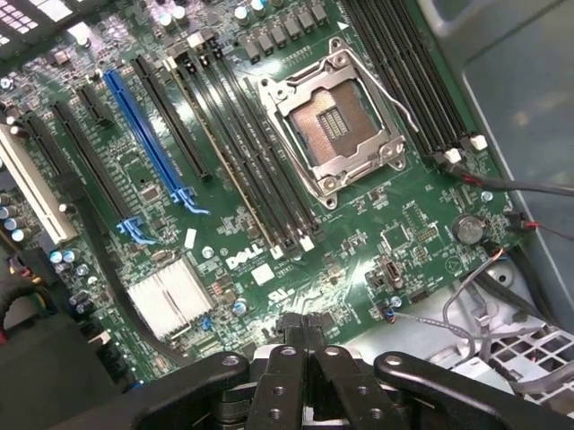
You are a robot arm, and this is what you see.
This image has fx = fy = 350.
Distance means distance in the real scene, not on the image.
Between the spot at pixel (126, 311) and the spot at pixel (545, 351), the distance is 29.1 centimetres.
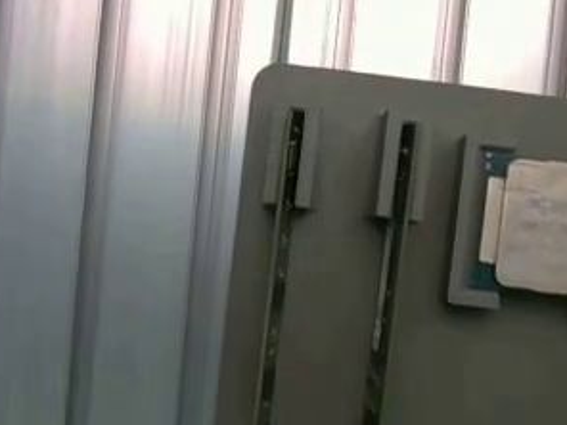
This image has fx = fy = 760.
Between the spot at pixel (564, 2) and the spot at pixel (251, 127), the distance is 12.2 centimetres.
